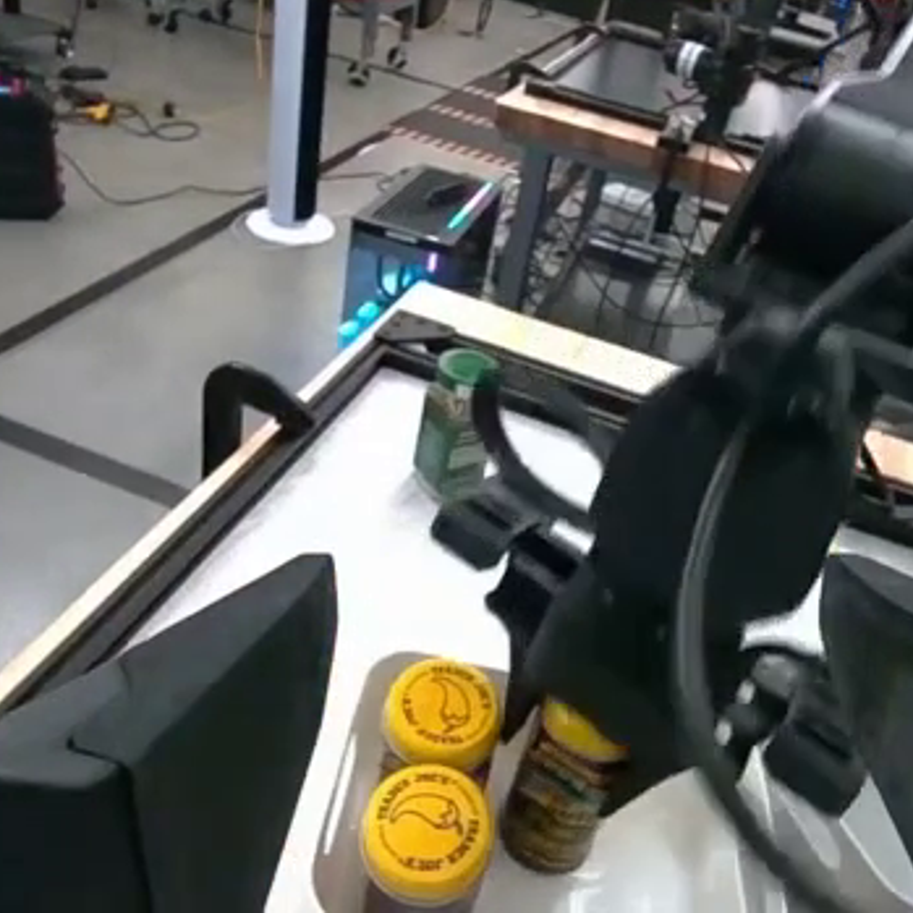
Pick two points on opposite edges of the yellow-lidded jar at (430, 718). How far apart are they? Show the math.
Actual span ~ 4.8 cm
Opposite edges: (383, 716), (498, 722)
Span in pixels = sqrt((498 - 383)**2 + (722 - 716)**2) = 115 px
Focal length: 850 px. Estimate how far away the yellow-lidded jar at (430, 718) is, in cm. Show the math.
Distance = focal length * actual span / span in pixels = 850 * 4.8 / 115 = 35.5 cm
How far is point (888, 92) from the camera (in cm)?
27.6
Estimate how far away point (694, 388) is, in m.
0.214
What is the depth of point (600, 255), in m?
2.720
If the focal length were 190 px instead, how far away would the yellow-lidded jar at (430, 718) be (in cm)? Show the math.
Distance = focal length * actual span / span in pixels = 190 * 4.8 / 115 = 7.9 cm
